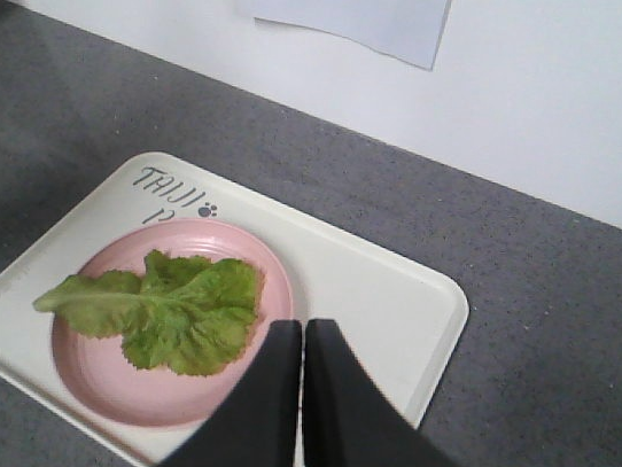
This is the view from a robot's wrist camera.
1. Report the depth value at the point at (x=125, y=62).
Approx. 29.5 inches
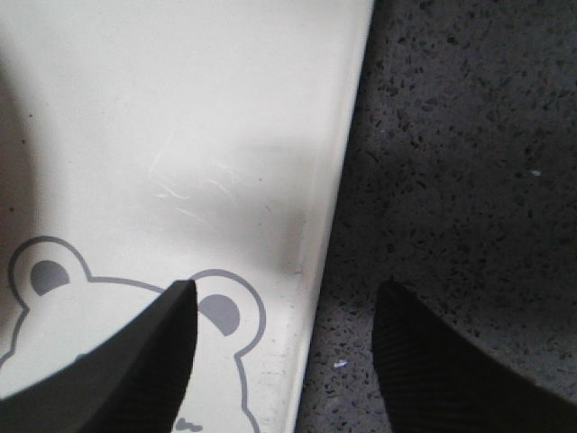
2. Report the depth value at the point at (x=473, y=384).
Approx. 2.8 inches
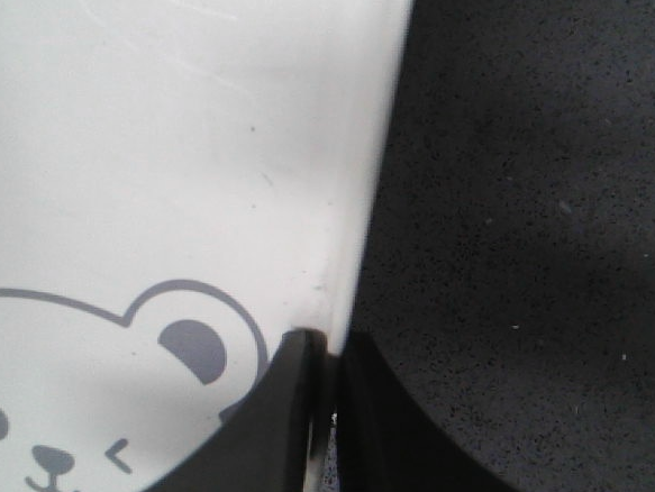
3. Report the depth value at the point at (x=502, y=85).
Approx. 11.3 inches
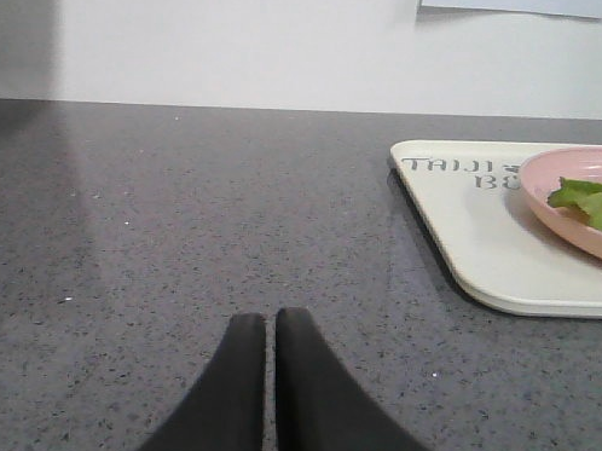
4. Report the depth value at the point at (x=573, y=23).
Approx. 26.7 inches
